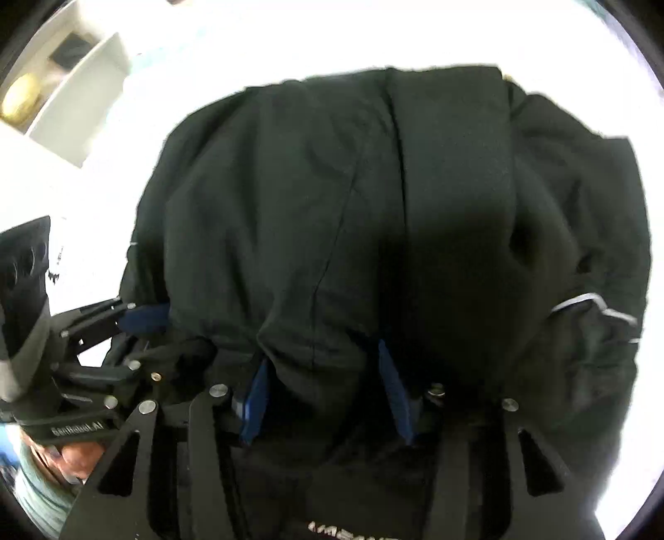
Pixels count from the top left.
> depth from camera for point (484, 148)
8.8 cm
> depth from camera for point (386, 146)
10.7 cm
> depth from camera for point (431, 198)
10.0 cm
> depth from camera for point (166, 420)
6.1 cm
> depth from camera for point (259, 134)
12.7 cm
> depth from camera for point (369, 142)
10.9 cm
